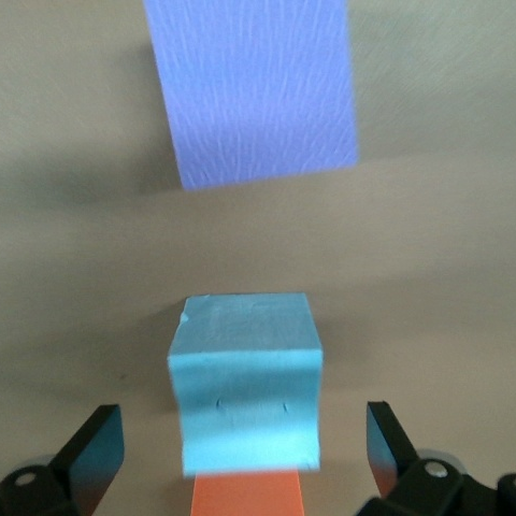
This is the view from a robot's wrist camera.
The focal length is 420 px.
> closer to the fingers: the blue block at pixel (246, 381) or the purple block at pixel (254, 90)
Answer in JSON.
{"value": "blue block"}
> Looking down the gripper's axis, how far ahead of the tips is the orange block at pixel (246, 498)? I need it in centimetres. Answer in JSON.
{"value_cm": 6.0}
> Can you confirm the jaws are lined up with the orange block at pixel (246, 498) to within 5 cm? Answer in JSON.
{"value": false}
